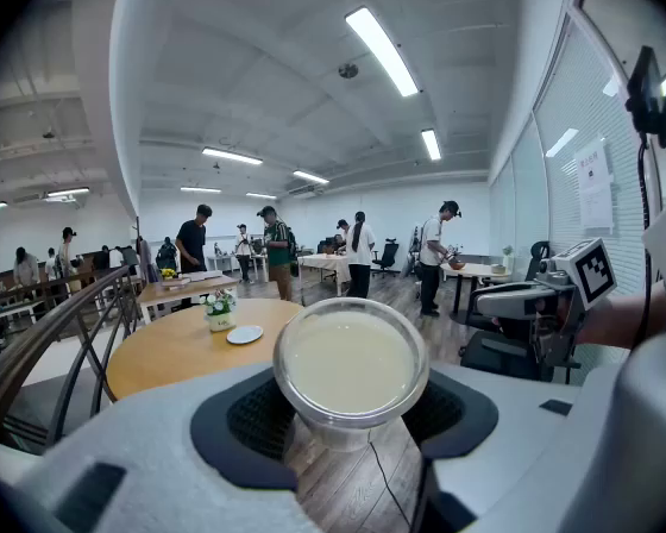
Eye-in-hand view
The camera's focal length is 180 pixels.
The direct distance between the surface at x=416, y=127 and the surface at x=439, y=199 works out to 193.4 cm.
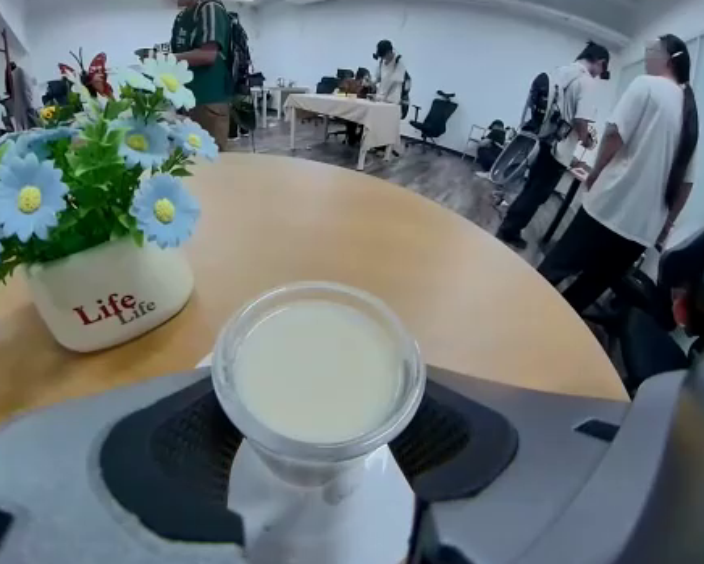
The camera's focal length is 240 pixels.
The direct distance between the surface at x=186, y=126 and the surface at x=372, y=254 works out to 21.2 cm.
